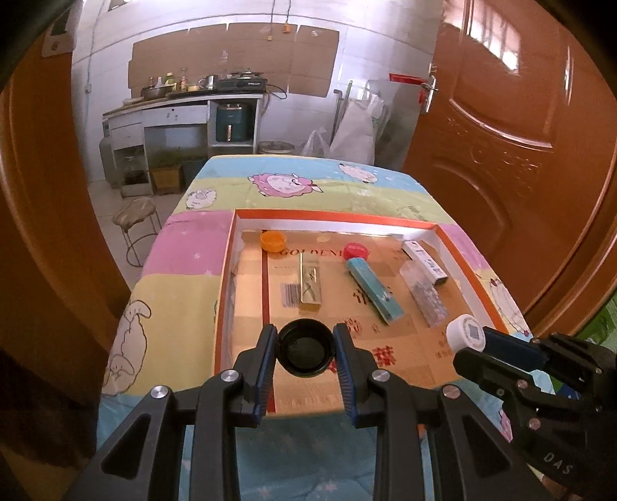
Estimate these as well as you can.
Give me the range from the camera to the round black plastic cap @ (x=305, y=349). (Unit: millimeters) 117 millimeters.
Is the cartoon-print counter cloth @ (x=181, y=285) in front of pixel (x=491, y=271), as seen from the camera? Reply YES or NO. YES.
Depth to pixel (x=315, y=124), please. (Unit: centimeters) 171.8 centimeters.
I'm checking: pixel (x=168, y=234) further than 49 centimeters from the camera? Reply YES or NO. NO.
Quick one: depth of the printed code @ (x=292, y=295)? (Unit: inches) 8.8 inches.
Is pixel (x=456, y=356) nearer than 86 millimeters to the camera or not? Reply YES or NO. NO.
